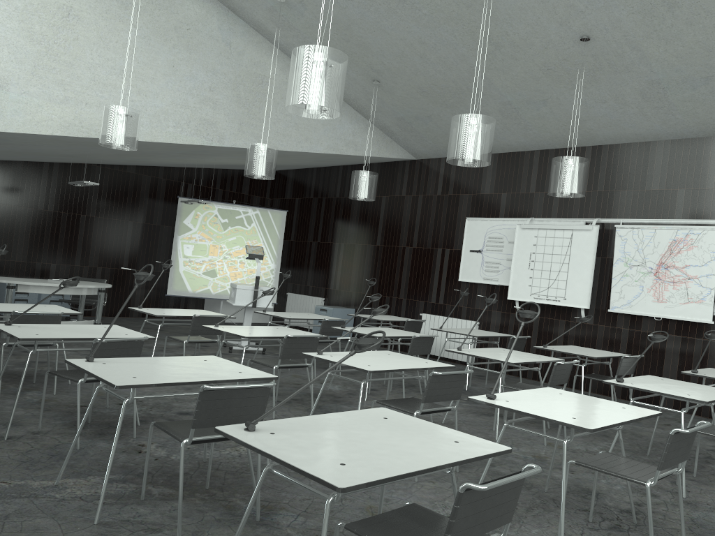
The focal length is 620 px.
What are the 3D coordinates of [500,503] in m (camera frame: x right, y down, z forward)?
(0.46, 0.76, 2.00)

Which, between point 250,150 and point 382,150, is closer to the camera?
point 250,150

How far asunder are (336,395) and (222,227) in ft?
19.7

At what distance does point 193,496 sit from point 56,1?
18.4 feet

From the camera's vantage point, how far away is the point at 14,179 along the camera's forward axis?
9.89 metres

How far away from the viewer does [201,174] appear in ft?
40.0

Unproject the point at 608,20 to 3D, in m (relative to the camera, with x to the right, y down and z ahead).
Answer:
(2.44, -2.40, 6.02)

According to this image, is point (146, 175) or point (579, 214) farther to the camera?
point (146, 175)

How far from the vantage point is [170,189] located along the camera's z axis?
1175 cm

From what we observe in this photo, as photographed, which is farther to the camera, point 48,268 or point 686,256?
point 48,268

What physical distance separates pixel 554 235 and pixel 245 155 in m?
4.66

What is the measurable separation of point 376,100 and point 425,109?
0.79 meters

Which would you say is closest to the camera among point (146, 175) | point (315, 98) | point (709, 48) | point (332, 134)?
point (315, 98)

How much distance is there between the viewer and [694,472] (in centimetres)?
461

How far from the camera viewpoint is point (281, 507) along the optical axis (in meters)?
3.27

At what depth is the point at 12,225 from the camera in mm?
9907

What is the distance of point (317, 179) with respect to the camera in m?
12.3

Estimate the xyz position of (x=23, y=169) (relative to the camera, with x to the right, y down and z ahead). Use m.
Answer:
(-5.38, -1.58, 9.97)

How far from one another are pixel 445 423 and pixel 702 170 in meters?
4.52

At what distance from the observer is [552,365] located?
27.6 feet

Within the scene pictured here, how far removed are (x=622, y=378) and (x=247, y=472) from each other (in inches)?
108

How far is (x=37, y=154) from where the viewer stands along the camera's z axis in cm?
879

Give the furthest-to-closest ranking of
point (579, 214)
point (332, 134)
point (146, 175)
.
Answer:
point (146, 175), point (332, 134), point (579, 214)
